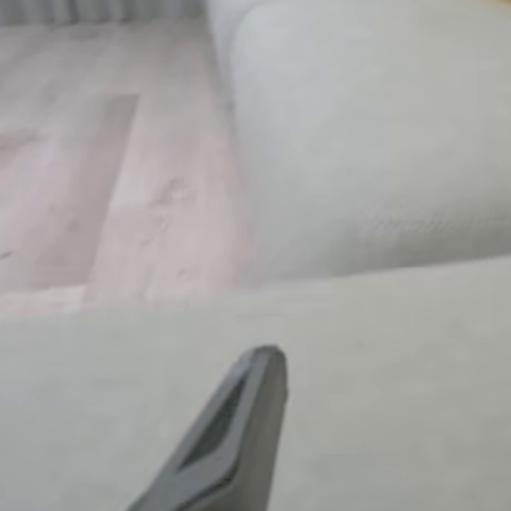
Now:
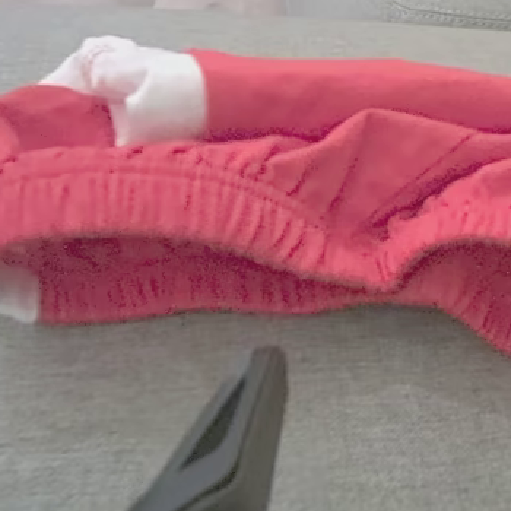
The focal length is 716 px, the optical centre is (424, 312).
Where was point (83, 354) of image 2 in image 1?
out of view
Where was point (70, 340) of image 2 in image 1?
out of view
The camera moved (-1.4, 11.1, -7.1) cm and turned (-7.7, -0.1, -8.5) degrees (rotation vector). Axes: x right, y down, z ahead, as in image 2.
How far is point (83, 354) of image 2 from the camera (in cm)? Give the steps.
In image 1: out of view, so can't triangulate
Estimated depth ~ 16.9 cm
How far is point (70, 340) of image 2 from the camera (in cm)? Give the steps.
In image 1: out of view, so can't triangulate
Estimated depth ~ 17.1 cm
